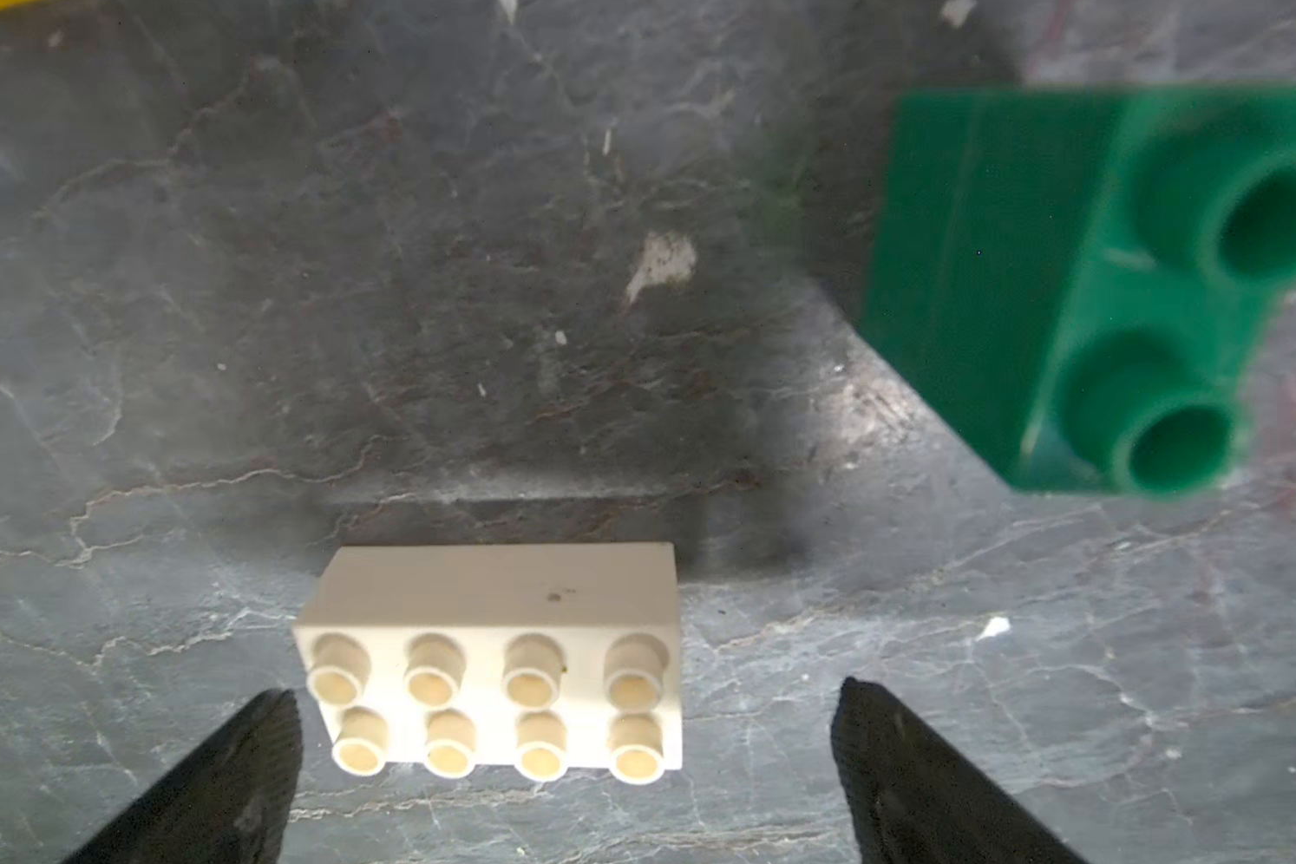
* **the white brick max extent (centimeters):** 6.0
